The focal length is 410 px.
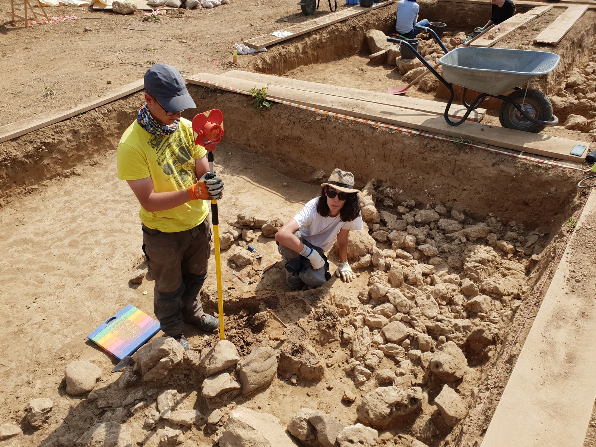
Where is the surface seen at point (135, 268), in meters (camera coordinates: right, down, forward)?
(-1.74, 0.48, 4.41)

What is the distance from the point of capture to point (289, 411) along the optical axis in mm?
2906

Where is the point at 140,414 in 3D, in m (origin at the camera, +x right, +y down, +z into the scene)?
(-1.10, 1.33, 2.88)

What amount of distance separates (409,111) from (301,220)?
266 cm

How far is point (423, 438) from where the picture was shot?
9.02 ft

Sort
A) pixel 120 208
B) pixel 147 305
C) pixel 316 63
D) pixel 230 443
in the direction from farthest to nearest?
pixel 316 63
pixel 120 208
pixel 147 305
pixel 230 443

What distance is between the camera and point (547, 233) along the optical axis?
14.0ft

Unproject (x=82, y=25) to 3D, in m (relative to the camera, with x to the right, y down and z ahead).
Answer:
(-5.36, -4.93, 10.26)

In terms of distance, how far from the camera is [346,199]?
3.45 meters

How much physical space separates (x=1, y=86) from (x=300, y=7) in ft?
26.7

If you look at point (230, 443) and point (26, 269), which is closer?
point (230, 443)

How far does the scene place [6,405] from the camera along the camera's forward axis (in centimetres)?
310

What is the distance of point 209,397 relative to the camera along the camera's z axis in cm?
286

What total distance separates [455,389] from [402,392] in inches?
17.4

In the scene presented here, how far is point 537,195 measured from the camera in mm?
4320

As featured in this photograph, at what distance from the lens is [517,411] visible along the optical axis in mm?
2301

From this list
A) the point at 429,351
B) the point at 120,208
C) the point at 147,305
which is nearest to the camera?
the point at 429,351

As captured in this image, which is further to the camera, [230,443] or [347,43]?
[347,43]

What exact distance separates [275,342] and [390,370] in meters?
0.91

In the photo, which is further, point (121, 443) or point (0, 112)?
point (0, 112)

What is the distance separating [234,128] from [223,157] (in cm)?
50

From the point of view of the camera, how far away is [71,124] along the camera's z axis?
570 cm

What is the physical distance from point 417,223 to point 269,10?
955cm
